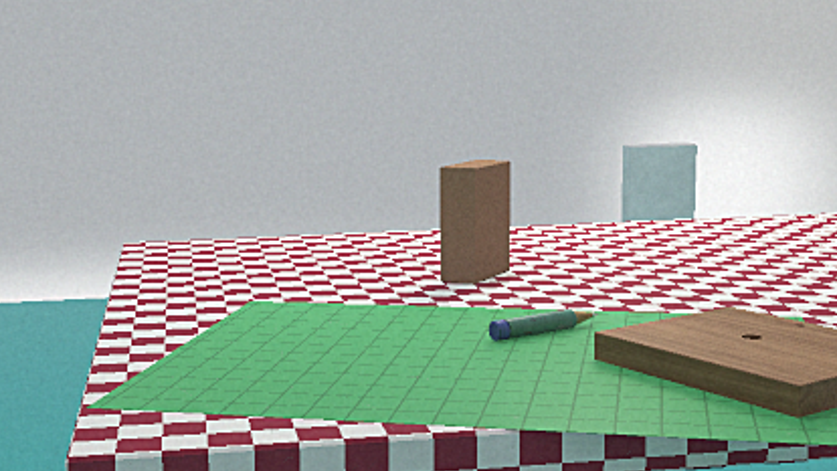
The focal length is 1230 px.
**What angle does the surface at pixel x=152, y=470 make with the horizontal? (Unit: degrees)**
90

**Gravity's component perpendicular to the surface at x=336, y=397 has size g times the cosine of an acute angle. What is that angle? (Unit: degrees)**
0

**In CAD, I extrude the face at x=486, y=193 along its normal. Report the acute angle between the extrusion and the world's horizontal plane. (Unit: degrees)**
0

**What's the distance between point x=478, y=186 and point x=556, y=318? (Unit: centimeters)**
20.2

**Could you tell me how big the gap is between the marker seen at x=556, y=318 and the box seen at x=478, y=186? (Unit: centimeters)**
16.8

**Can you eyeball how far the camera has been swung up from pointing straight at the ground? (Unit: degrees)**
81

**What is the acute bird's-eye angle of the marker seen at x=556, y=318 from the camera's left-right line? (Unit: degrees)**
33

